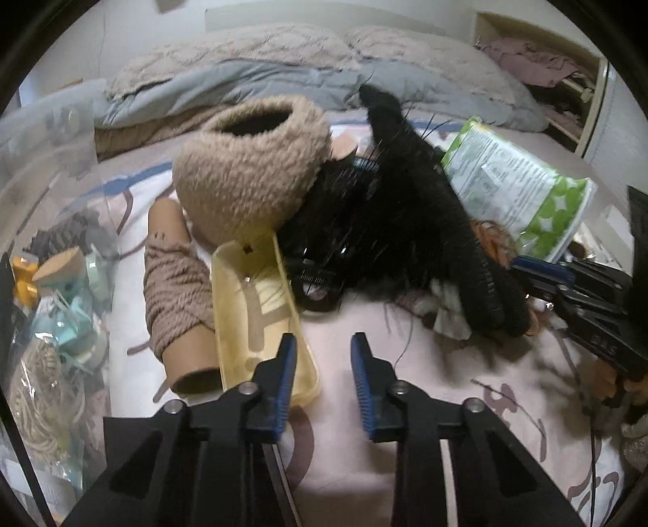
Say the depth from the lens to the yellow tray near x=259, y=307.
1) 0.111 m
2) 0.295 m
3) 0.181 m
3
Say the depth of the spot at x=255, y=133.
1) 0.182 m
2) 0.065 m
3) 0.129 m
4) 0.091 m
1
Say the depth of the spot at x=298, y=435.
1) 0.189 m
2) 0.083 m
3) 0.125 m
3
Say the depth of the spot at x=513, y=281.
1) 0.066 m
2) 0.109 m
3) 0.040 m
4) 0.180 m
2
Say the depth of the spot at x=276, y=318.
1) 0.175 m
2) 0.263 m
1
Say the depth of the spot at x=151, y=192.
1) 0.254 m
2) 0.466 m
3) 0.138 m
1
